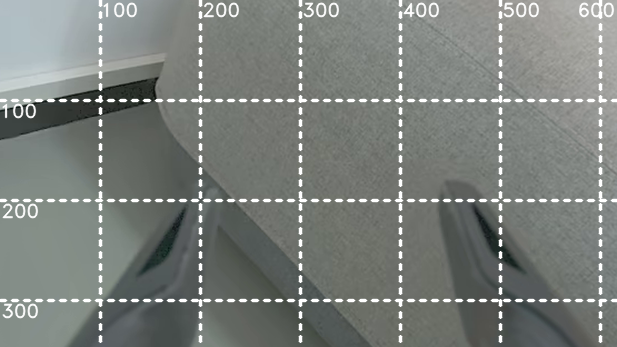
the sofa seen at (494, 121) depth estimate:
13.5 in.
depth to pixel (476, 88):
13.8 in.
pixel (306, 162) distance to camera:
16.4 in.
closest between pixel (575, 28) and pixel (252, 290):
Pixel (575, 28).
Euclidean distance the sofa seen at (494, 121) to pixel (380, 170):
3.3 in.
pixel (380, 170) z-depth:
15.0 in.
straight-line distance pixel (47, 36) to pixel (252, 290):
12.6 in.
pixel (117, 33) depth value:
22.7 in.
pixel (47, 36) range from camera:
20.2 in.
